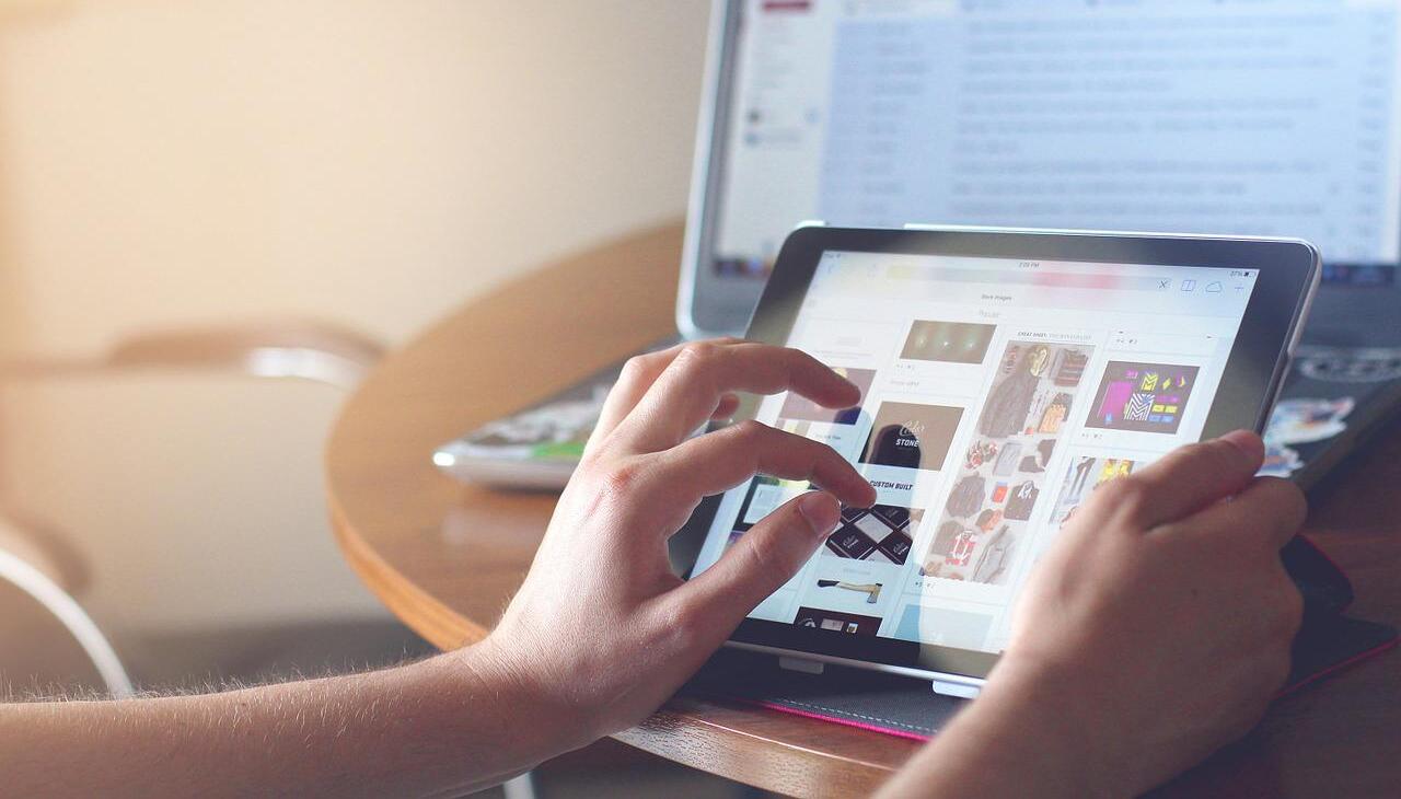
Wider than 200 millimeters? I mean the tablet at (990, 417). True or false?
false
